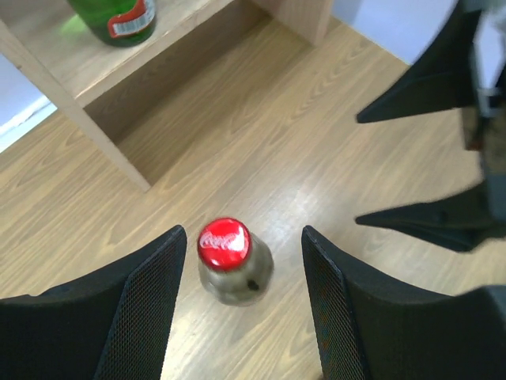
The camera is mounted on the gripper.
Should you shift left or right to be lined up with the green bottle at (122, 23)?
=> left
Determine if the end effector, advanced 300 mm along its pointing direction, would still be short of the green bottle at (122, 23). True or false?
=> false
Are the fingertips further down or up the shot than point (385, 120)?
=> down
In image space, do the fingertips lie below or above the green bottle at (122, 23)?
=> below
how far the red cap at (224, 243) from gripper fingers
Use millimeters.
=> 10 mm
